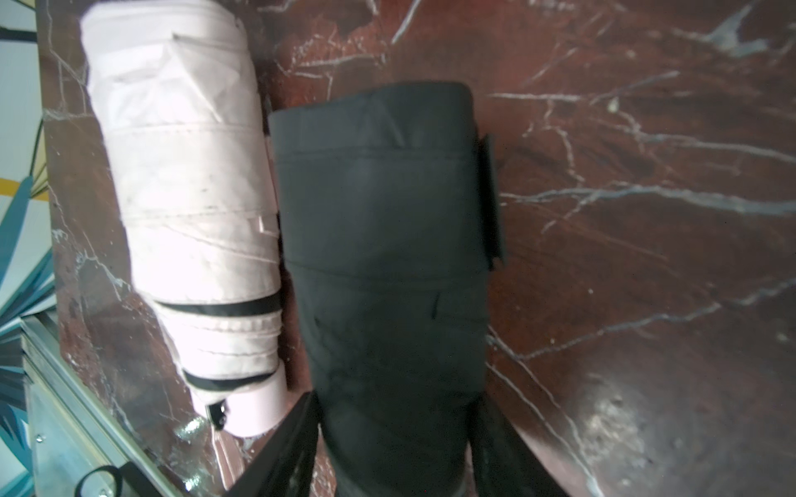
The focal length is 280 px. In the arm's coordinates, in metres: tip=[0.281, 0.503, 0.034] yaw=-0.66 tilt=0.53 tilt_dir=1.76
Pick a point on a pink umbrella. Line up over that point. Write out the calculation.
Pink umbrella: pixel (185, 193)
Where the gripper would land: (413, 373)
Gap right in the image ≈ -0.067 m
Gap up in the image ≈ 0.065 m
Image right, in the arm's axes = (cos(yaw), sin(yaw)) = (cos(-0.66), sin(-0.66)) = (0.790, -0.613)
Image up, in the arm's axes = (-sin(yaw), cos(yaw)) = (0.613, 0.790)
Move = gap right * image right + gap up * image up = -0.067 * (0.790, -0.613) + 0.065 * (0.613, 0.790) = (-0.013, 0.092) m
New position = tip + move = (0.281, 0.503) + (-0.013, 0.092) = (0.268, 0.595) m
Length of the move = sqrt((-0.013)^2 + 0.092^2) = 0.093 m
Lined up to begin with (within 0.02 m)? 0.093 >= 0.02, so no
